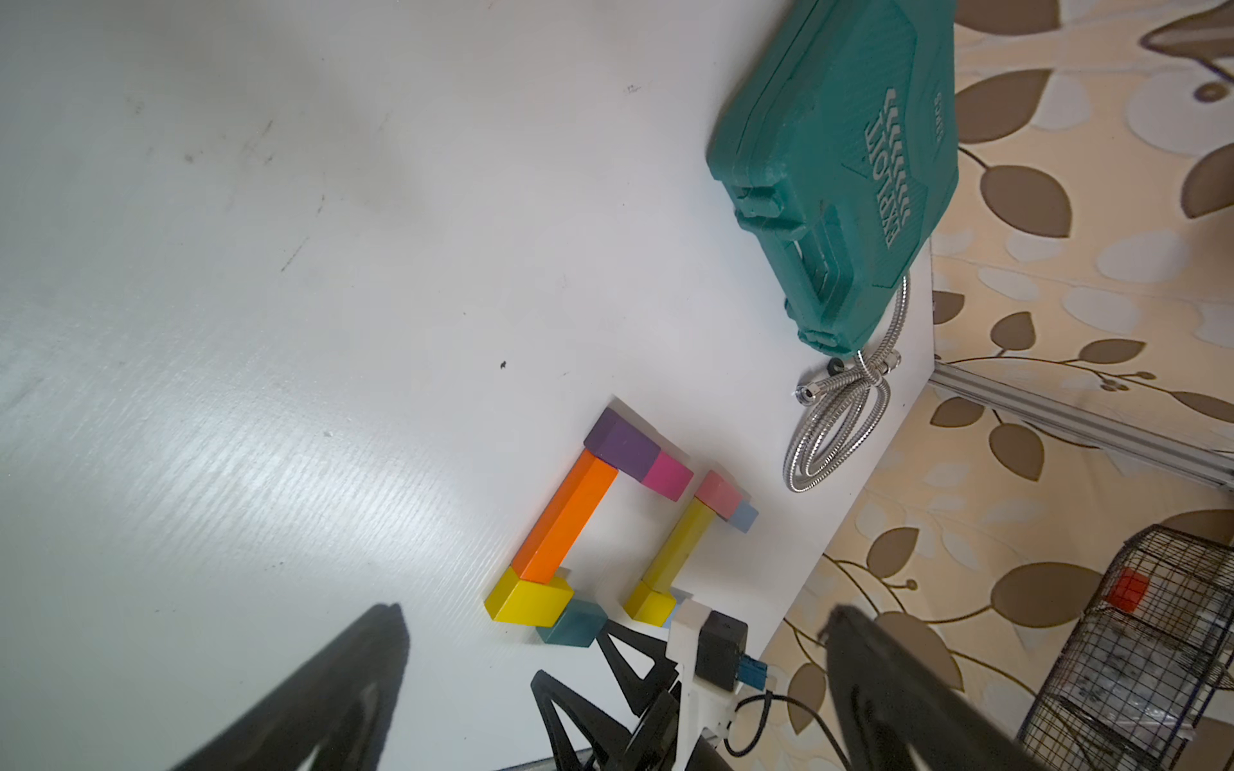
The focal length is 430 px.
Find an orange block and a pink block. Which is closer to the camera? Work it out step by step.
Orange block: pixel (589, 480), depth ≈ 28.7 cm
Pink block: pixel (670, 477), depth ≈ 34.3 cm
Depths: 28.7 < 34.3
Closer to the camera: orange block
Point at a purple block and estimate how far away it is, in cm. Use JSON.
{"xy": [614, 440], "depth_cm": 28.6}
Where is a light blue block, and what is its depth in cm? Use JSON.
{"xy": [743, 518], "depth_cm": 45.7}
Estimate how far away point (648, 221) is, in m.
0.254
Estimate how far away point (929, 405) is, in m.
0.832
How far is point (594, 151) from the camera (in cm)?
21.8
